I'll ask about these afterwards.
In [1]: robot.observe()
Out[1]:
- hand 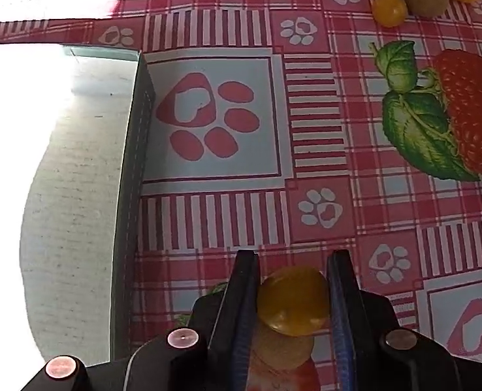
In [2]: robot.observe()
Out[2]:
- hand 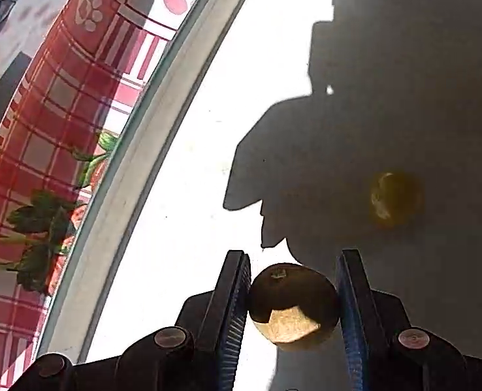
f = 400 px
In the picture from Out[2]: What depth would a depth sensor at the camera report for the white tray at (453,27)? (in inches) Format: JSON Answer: {"value_in": 6.7}
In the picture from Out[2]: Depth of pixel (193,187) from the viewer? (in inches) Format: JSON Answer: {"value_in": 6.3}
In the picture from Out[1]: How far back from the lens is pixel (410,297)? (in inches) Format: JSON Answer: {"value_in": 6.6}
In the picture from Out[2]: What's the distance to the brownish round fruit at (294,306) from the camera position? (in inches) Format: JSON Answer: {"value_in": 4.3}
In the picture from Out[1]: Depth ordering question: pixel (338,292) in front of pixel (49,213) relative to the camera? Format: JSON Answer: {"value": true}
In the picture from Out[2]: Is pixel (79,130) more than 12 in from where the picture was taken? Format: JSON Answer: {"value": false}
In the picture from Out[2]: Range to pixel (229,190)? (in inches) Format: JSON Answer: {"value_in": 6.3}
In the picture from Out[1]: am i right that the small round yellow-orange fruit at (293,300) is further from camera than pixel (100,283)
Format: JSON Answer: {"value": false}
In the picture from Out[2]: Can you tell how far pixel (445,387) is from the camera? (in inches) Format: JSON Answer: {"value_in": 2.5}
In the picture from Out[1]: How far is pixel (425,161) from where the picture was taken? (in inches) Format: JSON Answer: {"value_in": 7.2}
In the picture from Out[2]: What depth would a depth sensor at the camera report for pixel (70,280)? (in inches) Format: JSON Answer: {"value_in": 5.0}
